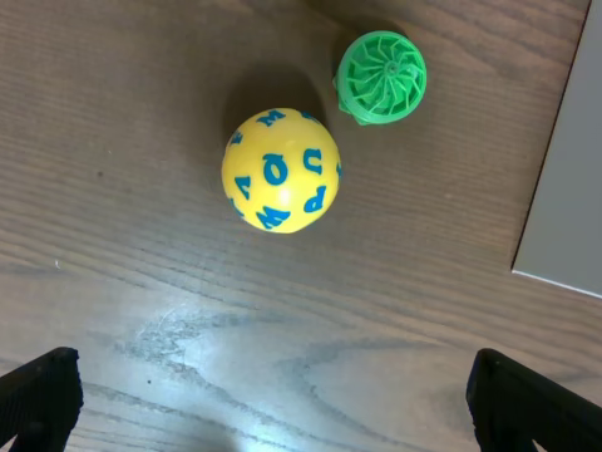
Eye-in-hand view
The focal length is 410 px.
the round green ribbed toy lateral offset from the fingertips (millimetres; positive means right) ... +63
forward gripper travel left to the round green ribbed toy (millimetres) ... 171
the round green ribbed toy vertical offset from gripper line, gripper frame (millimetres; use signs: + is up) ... +48
